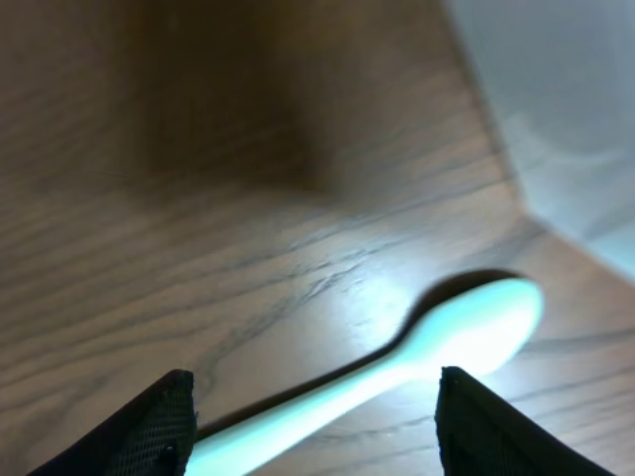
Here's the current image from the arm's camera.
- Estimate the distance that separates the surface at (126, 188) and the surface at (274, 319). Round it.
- 7 centimetres
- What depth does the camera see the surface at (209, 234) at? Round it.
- 15 centimetres
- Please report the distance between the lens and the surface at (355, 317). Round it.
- 16 centimetres
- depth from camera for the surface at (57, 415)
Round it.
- 17 centimetres
